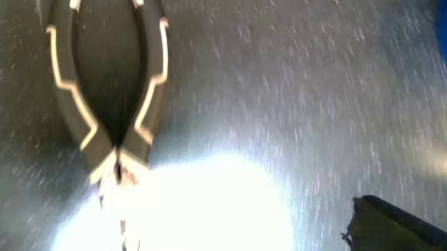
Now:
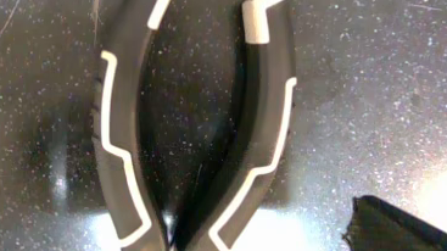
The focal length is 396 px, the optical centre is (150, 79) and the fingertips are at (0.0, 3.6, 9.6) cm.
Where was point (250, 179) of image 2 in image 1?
[151, 87]
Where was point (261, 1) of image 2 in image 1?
out of view
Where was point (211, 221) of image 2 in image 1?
[134, 120]
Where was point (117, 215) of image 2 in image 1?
[74, 127]
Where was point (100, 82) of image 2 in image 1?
[48, 46]
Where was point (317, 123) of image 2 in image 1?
[194, 54]
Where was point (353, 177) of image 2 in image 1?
[225, 83]
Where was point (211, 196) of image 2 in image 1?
[133, 107]
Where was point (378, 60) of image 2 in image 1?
[221, 6]
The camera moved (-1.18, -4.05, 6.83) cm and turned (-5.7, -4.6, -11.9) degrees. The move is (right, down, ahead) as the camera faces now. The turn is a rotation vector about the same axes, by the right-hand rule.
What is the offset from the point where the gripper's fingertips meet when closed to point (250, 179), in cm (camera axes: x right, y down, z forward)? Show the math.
Match in image 1: (151, 87)
Lens distortion: small
Corrected for the turn = (151, 87) rotated by (5.7, 4.6, 11.9) degrees = (185, 51)
Parallax in y = 51 - 179 = -128 px
Pixels from centre = 51 - 79 = -28 px
Depth = (focal length * move down - pixels from centre * move ahead) / parallax = (396 * (-4.05) - (-28) * 6.83) / (-128) = (-1603.8 - (-191.24)) / (-128) = -1412.56 / (-128) = 11.0 cm
Right of the camera = (x - centre x) * depth / focal length = (250 - 150) * 11.0 / 396 = 2.8 cm
Down from the camera = (y - centre y) * depth / focal length = (179 - 79) * 11.0 / 396 = 2.8 cm
From the fingertips = (right, down, depth) - fingertips = (2.8, 2.8, 11.0) - (0.0, 3.6, 9.6) = (2.8, -0.8, 1.4) cm
Between the fingers? no
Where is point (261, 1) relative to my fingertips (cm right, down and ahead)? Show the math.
Match in image 1: out of view, so can't triangulate
Depth ~ 10.7 cm
Right of the camera = (x - centre x) * depth / focal length = (261 - 150) * 10.7 / 396 = 3.0 cm
Down from the camera = (y - centre y) * depth / focal length = (1 - 79) * 10.7 / 396 = -2.1 cm
From the fingertips = (right, down, depth) - fingertips = (3.0, -2.1, 10.7) - (0.0, 3.6, 9.6) = (3.0, -5.7, 1.1) cm
Between the fingers? no
